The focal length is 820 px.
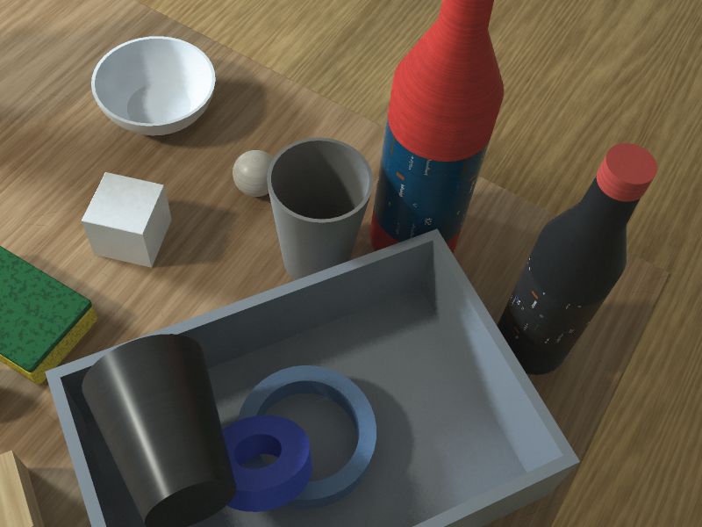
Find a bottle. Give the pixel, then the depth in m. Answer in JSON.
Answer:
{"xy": [576, 263], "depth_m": 0.528}

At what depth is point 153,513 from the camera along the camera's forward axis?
47.6cm

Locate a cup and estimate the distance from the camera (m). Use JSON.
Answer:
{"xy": [162, 428], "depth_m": 0.485}

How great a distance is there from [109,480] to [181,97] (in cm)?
36.5

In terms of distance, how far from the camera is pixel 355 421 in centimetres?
60.7

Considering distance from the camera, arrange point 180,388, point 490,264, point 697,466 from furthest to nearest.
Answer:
1. point 697,466
2. point 490,264
3. point 180,388

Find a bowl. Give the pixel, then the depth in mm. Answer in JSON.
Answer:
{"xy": [154, 84], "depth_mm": 784}

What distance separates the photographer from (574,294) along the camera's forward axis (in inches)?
21.49

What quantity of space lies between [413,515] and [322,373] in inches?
4.75

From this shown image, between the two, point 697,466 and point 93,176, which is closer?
point 93,176

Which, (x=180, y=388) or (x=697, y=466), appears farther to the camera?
(x=697, y=466)

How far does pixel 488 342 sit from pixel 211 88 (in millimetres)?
343

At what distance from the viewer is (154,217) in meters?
0.659

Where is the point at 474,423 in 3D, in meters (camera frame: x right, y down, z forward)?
(0.094, 0.122, 0.626)

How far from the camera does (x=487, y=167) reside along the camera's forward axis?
1.909 m

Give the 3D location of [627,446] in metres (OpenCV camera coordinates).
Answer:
(0.530, 0.350, 1.571)

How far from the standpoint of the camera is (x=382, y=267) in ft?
2.051

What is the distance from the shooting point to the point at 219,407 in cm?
62.0

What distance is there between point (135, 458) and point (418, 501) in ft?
0.703

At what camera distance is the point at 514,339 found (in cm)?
62.8
